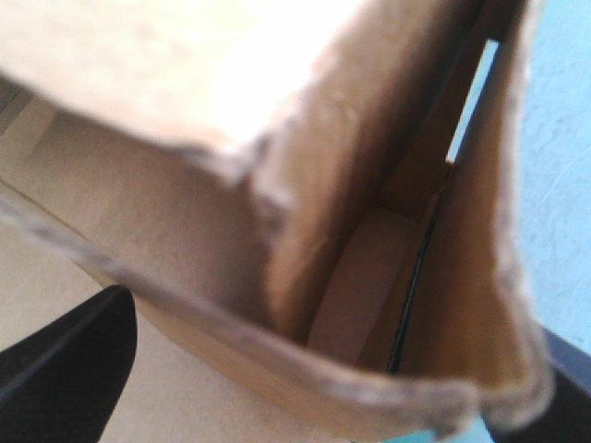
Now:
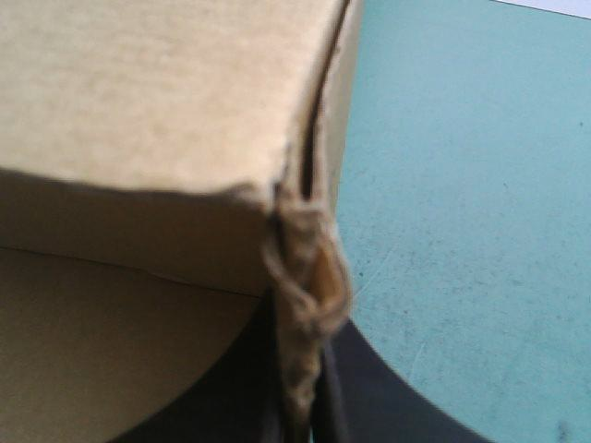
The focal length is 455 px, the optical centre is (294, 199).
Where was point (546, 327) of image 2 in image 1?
out of view
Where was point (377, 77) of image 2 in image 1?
out of view
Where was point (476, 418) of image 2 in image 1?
out of view
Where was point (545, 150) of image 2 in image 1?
out of view
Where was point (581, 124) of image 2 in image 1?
out of view
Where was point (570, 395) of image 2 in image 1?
out of view
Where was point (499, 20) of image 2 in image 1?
out of view
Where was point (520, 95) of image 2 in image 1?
out of view
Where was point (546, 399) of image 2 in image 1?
out of view
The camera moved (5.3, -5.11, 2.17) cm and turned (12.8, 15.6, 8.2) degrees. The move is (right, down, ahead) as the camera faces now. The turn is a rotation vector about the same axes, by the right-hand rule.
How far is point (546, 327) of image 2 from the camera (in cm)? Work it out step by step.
In image 1: out of view, so can't triangulate
Depth by eye ≈ 24.6 cm
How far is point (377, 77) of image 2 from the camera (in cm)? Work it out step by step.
In image 1: out of view, so can't triangulate
Depth by eye ≈ 35.9 cm
